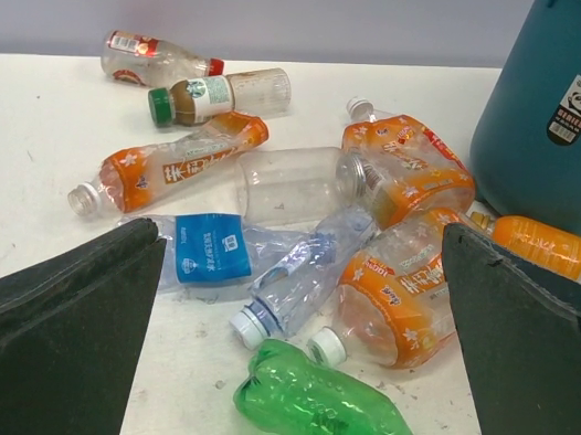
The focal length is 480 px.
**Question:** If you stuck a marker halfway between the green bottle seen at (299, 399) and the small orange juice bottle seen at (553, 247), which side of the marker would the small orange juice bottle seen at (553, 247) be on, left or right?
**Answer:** right

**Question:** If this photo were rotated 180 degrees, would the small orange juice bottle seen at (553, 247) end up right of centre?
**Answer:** no

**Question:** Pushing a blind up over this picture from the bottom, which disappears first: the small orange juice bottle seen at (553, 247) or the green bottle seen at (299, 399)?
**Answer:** the green bottle

